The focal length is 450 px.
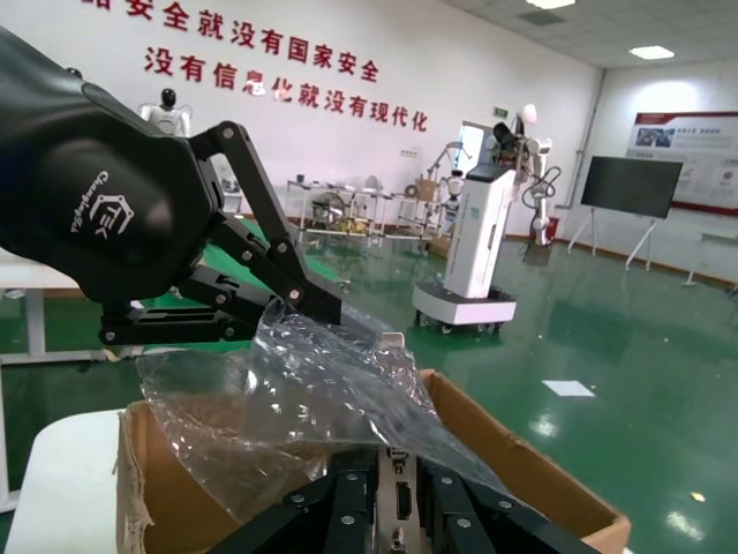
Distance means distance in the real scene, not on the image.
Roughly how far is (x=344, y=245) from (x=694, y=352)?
399.2 cm

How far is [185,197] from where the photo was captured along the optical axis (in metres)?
0.189

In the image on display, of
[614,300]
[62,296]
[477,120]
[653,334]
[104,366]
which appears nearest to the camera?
[104,366]

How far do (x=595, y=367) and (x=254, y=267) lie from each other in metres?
3.400

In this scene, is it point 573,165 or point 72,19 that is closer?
point 72,19

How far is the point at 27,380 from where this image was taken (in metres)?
1.907

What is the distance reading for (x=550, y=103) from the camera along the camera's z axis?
299.06 inches

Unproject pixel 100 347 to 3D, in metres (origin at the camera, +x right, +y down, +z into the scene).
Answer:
(-1.351, 0.341, 2.236)

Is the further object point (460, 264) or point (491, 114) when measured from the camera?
point (491, 114)

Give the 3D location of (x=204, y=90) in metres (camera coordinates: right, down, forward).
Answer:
(-2.059, -2.335, 5.538)

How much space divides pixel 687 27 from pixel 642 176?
207.6 cm

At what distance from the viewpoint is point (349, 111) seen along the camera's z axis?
247.04 inches

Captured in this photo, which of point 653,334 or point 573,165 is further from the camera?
point 573,165

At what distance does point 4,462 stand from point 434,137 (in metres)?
6.553

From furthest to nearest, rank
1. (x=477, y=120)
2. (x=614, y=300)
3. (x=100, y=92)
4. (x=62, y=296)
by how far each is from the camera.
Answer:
(x=477, y=120)
(x=614, y=300)
(x=62, y=296)
(x=100, y=92)

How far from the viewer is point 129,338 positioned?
0.680 feet

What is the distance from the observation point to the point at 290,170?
6.143 m

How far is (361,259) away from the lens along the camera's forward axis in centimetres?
543.4

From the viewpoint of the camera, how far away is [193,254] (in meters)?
0.200

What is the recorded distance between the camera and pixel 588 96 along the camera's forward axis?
25.857ft

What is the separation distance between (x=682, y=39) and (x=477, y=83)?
289.1 cm

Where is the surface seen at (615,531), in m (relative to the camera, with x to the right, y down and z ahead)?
(0.167, 0.172, 0.305)

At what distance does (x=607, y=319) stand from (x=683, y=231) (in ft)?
12.188
